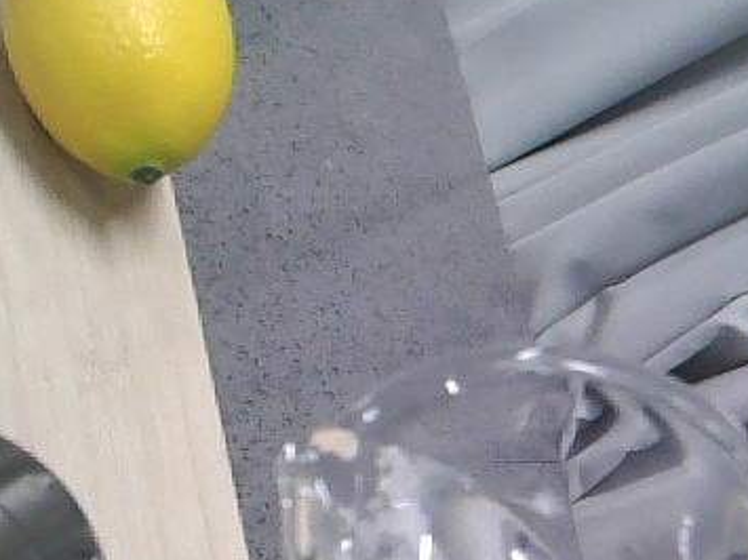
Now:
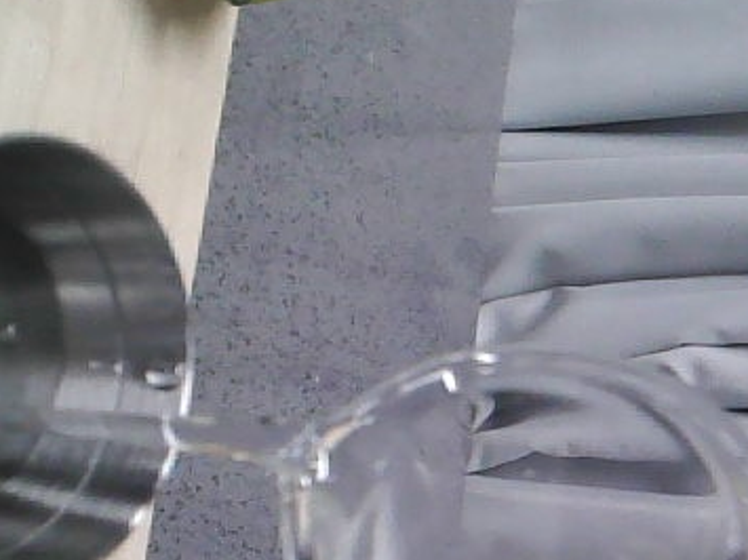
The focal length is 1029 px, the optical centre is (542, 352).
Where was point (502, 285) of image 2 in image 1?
[546, 313]
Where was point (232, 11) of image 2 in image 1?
[162, 185]
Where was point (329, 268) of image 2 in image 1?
[365, 369]
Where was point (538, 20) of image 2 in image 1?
[481, 57]
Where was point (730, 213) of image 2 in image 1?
[727, 156]
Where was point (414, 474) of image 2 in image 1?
moved
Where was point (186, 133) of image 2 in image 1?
[165, 311]
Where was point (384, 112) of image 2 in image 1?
[362, 207]
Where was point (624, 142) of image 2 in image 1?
[605, 132]
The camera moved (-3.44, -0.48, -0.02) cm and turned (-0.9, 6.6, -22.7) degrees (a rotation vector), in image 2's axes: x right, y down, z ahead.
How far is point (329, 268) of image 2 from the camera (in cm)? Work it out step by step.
Same point in image 1: (365, 369)
Lens distortion: small
Corrected for the turn = (365, 369) rotated by (0.9, -6.6, 22.7) degrees = (254, 258)
Parallax in x = 254 − 329 = -75 px
Pixels from centre = 254 − 542 = -288 px
Depth = (focal length × move right − pixels from centre × move ahead) / parallax = (1029 × (-3.44) − (-288) × (-0.02)) / (-75) = (-3539.76 − 5.76) / (-75) = -3545.52 / (-75) = 47.3 cm
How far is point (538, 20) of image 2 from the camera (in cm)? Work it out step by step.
Same point in image 1: (481, 57)
Lens distortion: small
Corrected for the turn = (481, 57) rotated by (0.9, -6.6, 22.7) degrees = (487, 14)
Parallax in x = 487 − 538 = -51 px
Pixels from centre = 487 − 542 = -55 px
Depth = (focal length × move right − pixels from centre × move ahead) / parallax = (1029 × (-3.44) − (-55) × (-0.02)) / (-51) = (-3539.76 − 1.1) / (-51) = -3540.86 / (-51) = 69.4 cm
